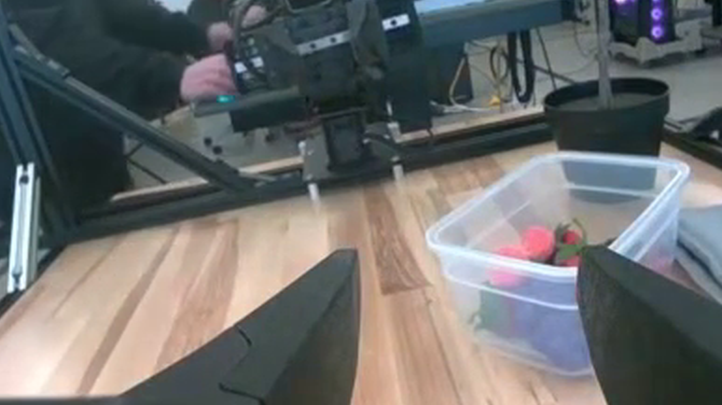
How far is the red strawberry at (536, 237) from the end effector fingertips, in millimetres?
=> Roughly 355 millimetres
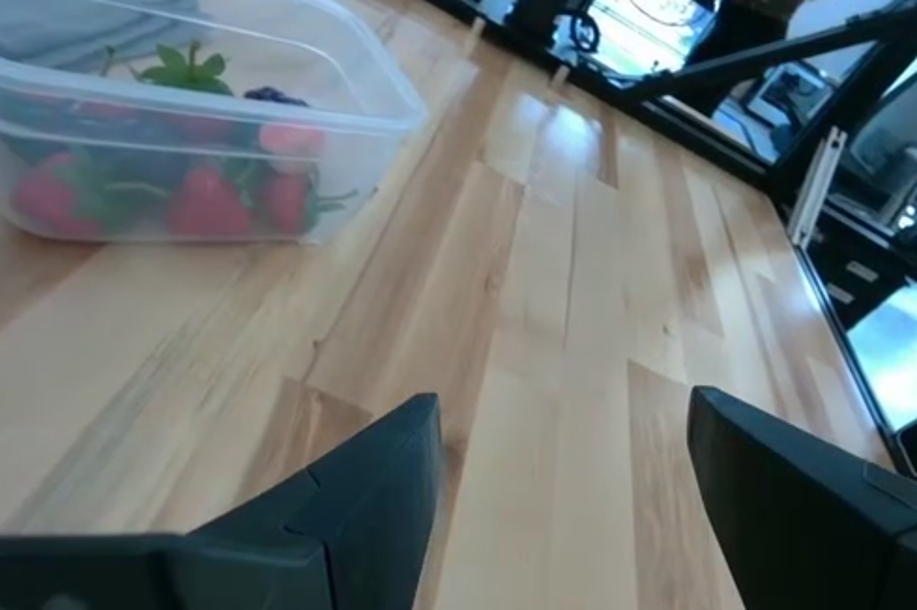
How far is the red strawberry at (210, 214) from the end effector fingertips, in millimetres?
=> Roughly 211 millimetres
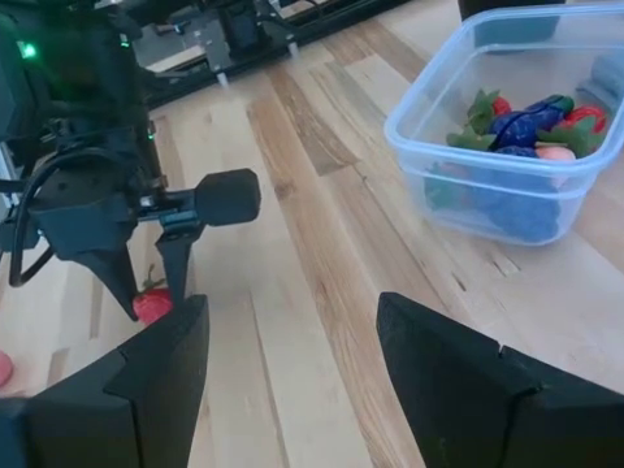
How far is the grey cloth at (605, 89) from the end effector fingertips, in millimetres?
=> Roughly 343 millimetres
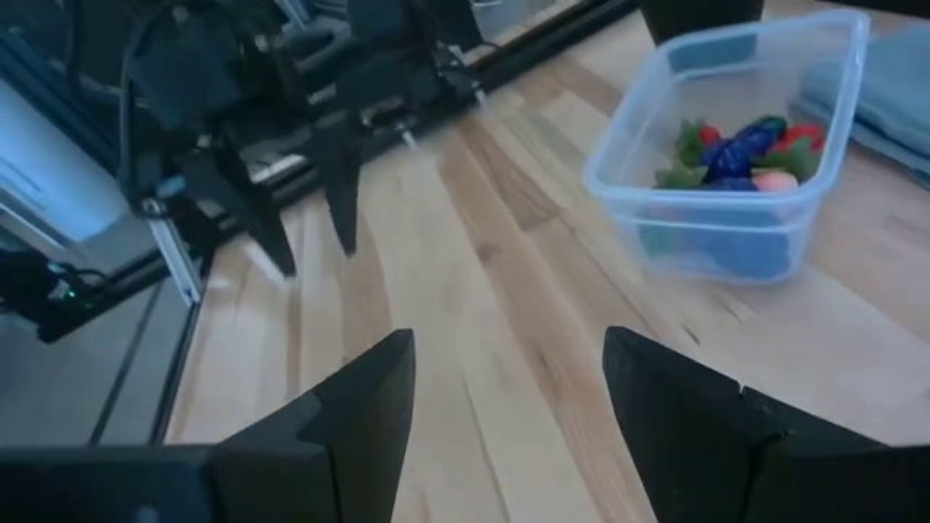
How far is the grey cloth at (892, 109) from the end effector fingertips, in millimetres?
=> Roughly 341 millimetres
